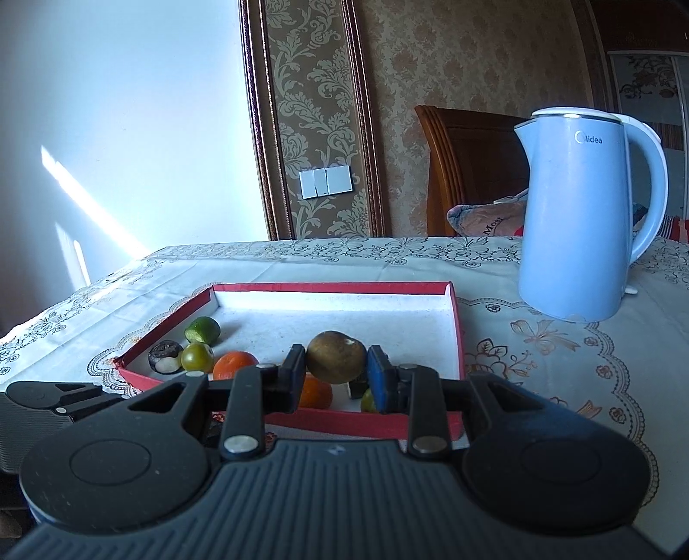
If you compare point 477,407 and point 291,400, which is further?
point 291,400

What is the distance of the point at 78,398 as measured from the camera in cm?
15.1

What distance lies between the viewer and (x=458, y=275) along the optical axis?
17.55 inches

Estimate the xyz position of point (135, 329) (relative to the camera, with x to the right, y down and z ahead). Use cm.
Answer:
(-30.6, 7.5, 39.6)

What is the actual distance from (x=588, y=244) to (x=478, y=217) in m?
0.82

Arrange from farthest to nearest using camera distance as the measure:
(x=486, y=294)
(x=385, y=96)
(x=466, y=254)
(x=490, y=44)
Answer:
(x=490, y=44) → (x=385, y=96) → (x=466, y=254) → (x=486, y=294)

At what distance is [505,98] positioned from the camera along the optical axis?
1326 millimetres

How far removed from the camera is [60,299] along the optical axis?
82.6 cm

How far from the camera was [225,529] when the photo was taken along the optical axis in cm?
3.5

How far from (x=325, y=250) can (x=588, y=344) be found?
49.4cm

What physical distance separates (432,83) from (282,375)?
140.2cm

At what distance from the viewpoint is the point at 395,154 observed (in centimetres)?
116.6

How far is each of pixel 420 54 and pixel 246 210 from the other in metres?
0.96

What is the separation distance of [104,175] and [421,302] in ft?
3.41

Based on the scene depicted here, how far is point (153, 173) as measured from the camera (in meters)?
0.86

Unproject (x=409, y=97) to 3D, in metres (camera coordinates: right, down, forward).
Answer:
(0.263, -0.724, 1.119)

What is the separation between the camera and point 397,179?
1.20m

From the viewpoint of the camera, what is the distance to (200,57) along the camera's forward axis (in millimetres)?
779

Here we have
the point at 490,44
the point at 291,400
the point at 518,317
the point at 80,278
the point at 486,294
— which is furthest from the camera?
the point at 490,44

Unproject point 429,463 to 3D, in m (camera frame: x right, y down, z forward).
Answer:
(0.016, 0.034, 0.052)

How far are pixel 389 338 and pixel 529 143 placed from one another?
0.902ft

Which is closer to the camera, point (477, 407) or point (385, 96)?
point (477, 407)
